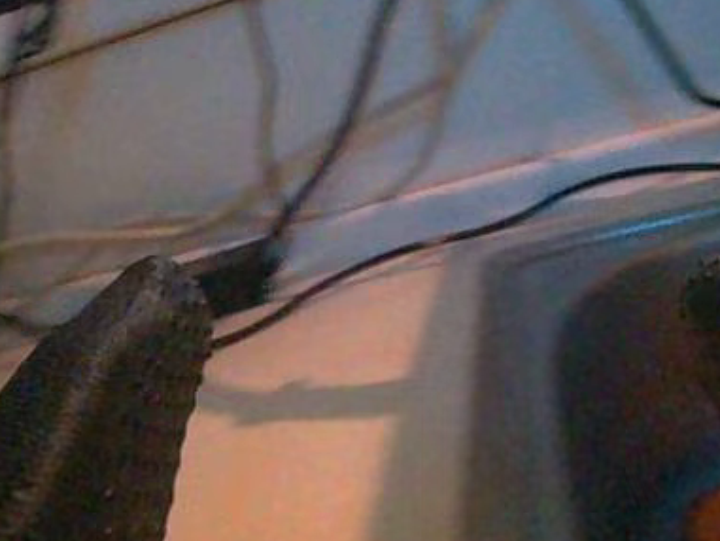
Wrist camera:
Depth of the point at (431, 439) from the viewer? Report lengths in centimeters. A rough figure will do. Its depth is about 31 cm.
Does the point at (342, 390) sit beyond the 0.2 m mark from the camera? yes
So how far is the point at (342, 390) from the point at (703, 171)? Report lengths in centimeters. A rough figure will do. It comes to 28 cm.
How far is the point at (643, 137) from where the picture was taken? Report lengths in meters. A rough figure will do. It's 0.49 m away.
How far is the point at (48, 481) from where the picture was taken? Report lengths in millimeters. Roughly 65 mm from the viewpoint.
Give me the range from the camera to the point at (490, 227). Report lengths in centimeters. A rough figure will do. Close to 51 cm.
